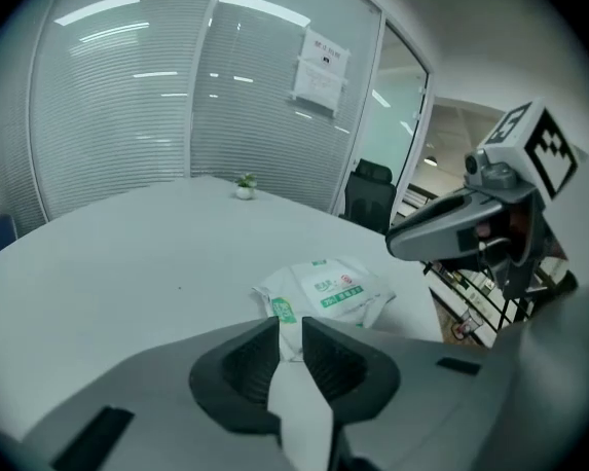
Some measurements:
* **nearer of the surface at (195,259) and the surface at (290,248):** The surface at (195,259).
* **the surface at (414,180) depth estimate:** 307.0 cm.
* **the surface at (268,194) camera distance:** 61.9 cm.
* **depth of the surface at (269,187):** 100.4 cm.
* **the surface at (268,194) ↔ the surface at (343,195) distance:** 90.5 cm.
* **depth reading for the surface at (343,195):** 132.0 cm.
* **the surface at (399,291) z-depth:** 27.3 cm.
